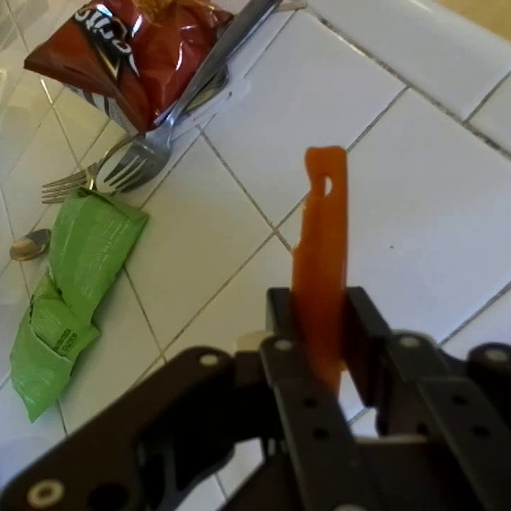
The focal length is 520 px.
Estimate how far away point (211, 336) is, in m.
0.32
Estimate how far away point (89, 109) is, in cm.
50.9
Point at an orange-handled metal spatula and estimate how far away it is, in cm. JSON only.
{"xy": [323, 235], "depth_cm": 15.7}
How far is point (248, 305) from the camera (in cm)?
30.9
